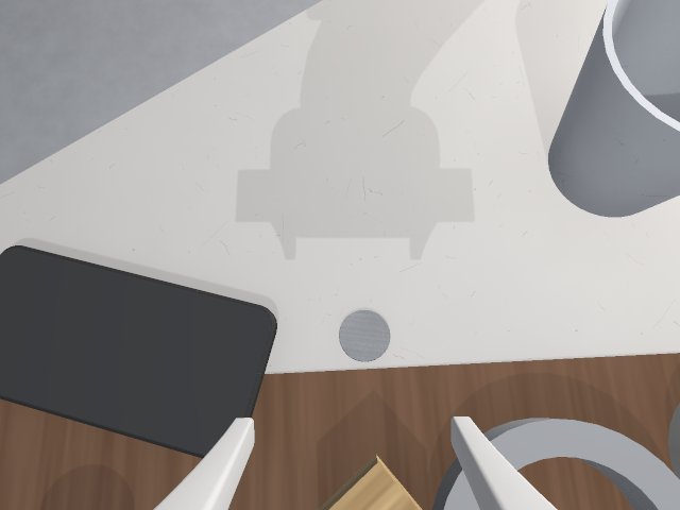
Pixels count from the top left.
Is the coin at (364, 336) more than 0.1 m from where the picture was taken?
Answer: Yes
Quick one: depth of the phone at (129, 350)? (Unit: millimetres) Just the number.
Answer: 230
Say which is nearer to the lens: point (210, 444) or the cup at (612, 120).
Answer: cup at (612, 120)
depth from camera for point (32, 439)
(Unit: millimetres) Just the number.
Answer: 228
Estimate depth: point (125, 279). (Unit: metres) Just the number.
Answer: 0.240
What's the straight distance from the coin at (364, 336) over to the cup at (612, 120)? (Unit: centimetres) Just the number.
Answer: 13.6
